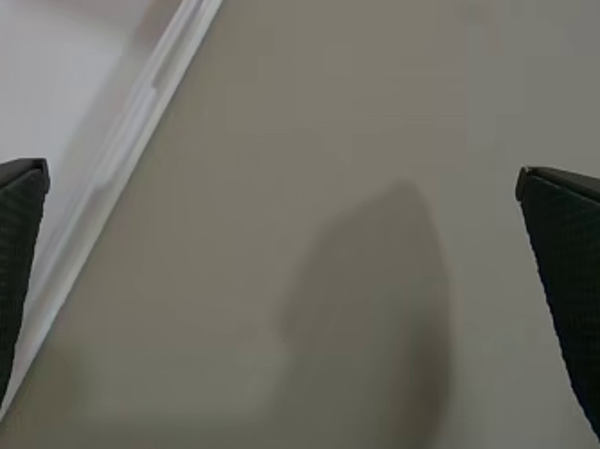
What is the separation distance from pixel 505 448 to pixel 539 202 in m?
0.04

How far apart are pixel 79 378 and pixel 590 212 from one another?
7.3 centimetres

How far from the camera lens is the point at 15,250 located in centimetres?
8.5

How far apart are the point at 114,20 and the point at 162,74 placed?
1.8cm

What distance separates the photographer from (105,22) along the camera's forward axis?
12.4 cm

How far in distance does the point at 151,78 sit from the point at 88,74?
0.57 inches

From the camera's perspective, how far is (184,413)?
0.10 meters

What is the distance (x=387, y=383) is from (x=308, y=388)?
12 mm

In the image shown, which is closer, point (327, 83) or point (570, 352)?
point (570, 352)

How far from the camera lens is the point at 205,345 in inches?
4.26

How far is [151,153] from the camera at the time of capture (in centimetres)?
11.5

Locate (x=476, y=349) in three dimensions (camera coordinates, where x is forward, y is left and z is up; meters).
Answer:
(0.111, -0.026, -0.018)

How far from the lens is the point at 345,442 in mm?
106

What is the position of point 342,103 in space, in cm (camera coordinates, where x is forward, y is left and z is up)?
(12.2, -0.7, 2.1)

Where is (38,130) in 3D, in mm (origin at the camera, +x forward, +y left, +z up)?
(116, 44, 16)

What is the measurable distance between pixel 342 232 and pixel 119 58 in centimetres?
5.0

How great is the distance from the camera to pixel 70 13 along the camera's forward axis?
0.405 feet

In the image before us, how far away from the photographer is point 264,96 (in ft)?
0.40

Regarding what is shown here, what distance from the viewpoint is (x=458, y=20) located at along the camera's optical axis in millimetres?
130
